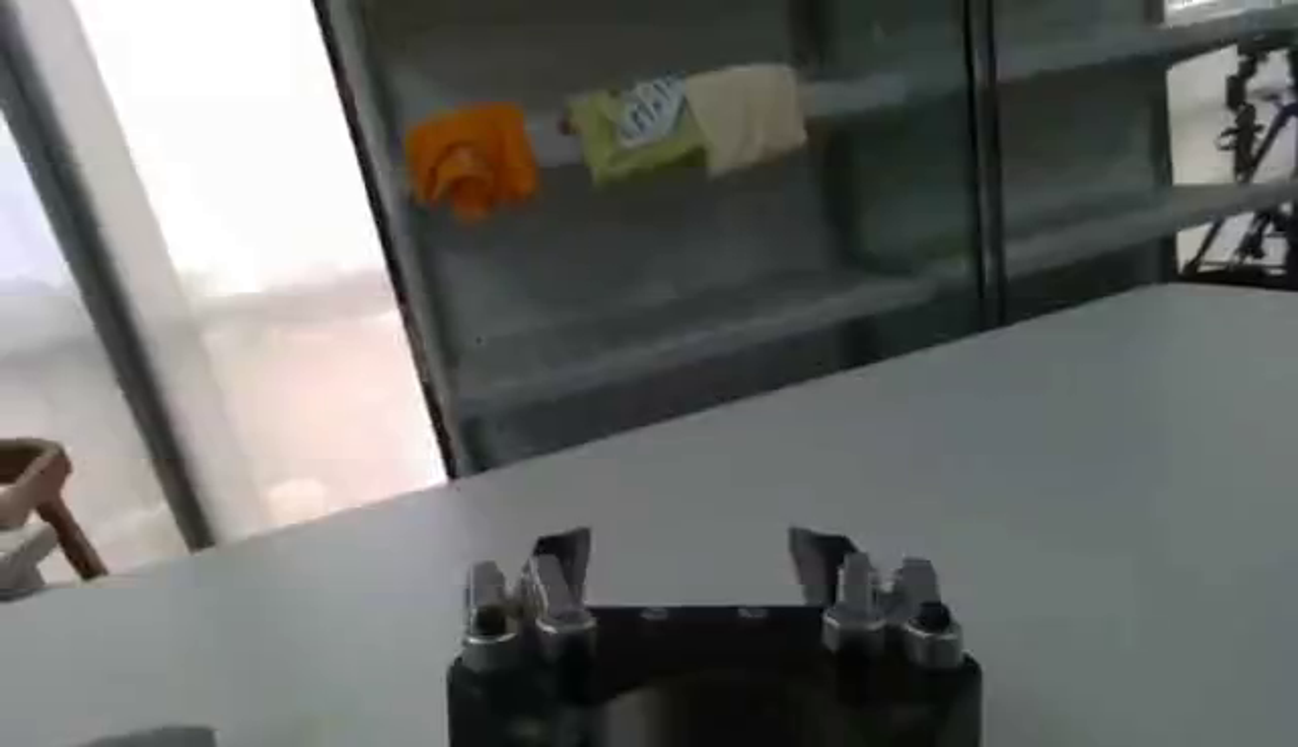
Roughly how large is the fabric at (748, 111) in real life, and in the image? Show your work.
Real size ≈ 15.6 cm
Opposite edges: (735, 67), (763, 160)
Size in the image = √((763 − 735)² + (160 − 67)²) = 97 px
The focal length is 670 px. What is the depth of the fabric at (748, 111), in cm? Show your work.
Distance = focal length × real size / size in the image = 670 × 15.6 / 97 = 107.8 cm
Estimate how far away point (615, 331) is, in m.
1.31
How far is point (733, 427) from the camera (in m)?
0.56
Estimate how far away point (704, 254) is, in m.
1.51
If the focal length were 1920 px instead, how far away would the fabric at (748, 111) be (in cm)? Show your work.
Distance = focal length × real size / size in the image = 1920 × 15.6 / 97 = 308.8 cm
